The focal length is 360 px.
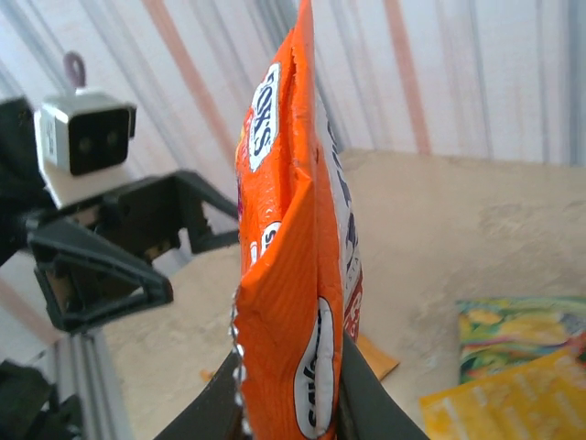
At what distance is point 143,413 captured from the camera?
478 millimetres

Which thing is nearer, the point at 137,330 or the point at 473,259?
the point at 473,259

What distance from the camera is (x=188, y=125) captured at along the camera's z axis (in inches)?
30.76

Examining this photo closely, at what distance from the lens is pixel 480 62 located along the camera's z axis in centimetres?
56.5

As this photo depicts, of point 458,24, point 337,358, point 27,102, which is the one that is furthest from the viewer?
point 458,24

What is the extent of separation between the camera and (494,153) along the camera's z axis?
63.5cm

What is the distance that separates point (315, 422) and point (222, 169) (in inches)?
32.01

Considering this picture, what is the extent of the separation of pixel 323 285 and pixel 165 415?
0.486 meters

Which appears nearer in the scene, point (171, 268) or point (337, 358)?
point (337, 358)

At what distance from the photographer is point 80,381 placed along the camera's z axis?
1.931 ft

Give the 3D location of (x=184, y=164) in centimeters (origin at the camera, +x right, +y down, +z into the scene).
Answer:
(-23.5, -11.7, 79.4)

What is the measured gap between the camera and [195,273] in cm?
73.0

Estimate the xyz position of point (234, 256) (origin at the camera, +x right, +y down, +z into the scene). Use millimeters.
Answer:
(-112, 77, 723)

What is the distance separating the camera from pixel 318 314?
6.9 cm

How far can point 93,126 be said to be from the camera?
0.669 feet

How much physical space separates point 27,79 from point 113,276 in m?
0.591

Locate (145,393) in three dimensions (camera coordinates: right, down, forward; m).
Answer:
(-0.206, 0.249, 0.507)

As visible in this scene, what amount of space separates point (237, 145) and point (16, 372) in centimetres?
59.1

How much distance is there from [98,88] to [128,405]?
551 mm

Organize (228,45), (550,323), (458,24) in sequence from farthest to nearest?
1. (228,45)
2. (458,24)
3. (550,323)

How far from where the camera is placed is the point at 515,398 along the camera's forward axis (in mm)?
283

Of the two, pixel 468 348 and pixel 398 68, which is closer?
pixel 468 348
